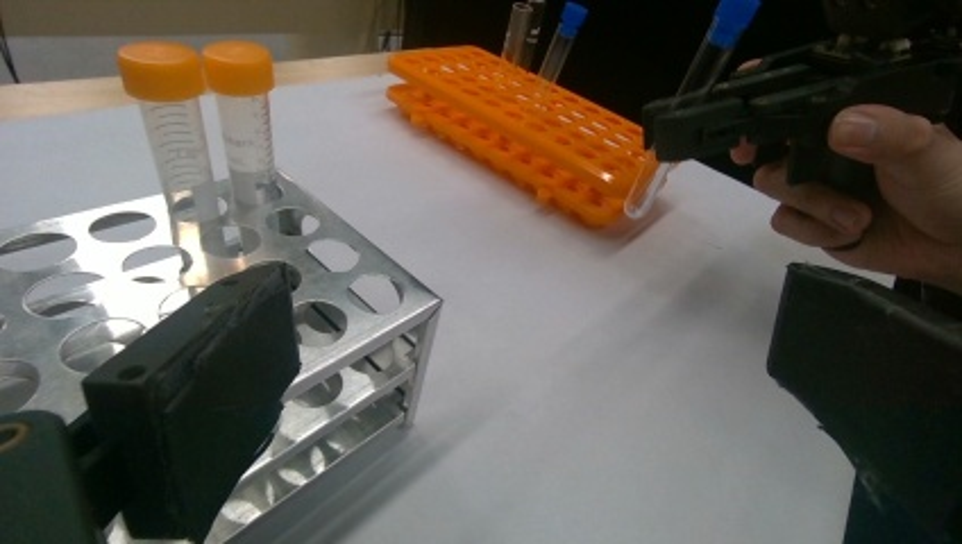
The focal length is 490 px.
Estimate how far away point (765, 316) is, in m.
0.338
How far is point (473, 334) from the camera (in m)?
0.264
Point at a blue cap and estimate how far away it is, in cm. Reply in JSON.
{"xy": [727, 28], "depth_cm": 22.6}
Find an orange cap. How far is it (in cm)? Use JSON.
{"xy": [162, 73], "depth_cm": 13.9}
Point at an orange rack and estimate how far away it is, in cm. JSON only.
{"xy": [550, 139], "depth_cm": 36.7}
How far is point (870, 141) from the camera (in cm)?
21.2
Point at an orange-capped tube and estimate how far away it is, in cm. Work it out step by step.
Location: (239, 64)
Edges: (233, 41), (268, 200)
Size in pixels = √((268 − 233)² + (200 − 41)²) = 163 px
True size ≈ 5.5 cm
Distance from the camera = focal length × true size / size in pixels = 490 × 5.5 / 163 = 16.5 cm
